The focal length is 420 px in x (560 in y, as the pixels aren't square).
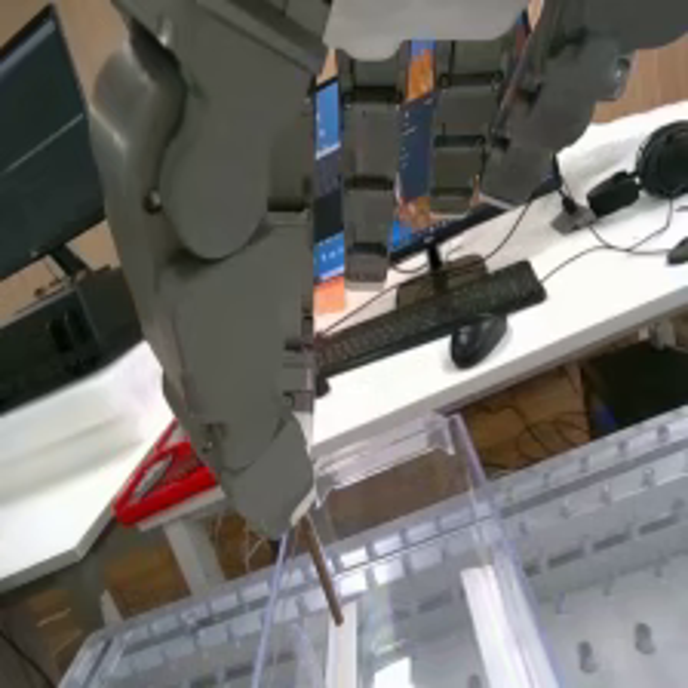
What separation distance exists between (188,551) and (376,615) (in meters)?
0.498

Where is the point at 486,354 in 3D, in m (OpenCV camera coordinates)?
(0.197, 0.013, 0.598)

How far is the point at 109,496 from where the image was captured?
2.440ft

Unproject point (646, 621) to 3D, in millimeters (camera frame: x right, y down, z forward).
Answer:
(135, 95, 189)

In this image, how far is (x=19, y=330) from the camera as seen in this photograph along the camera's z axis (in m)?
0.896

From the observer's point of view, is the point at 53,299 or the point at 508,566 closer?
the point at 508,566

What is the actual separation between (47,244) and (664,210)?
4.348ft

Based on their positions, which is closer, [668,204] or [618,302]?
[618,302]

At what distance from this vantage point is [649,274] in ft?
1.964

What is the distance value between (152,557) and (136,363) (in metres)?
1.535

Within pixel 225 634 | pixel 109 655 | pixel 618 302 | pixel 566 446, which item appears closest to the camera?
pixel 225 634

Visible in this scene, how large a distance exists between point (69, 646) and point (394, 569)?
6.842 ft

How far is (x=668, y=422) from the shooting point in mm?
273

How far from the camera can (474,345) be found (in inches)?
23.30

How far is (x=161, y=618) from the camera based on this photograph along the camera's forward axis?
0.309 m

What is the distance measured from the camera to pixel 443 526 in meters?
0.271

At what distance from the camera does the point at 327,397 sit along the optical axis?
0.713 m
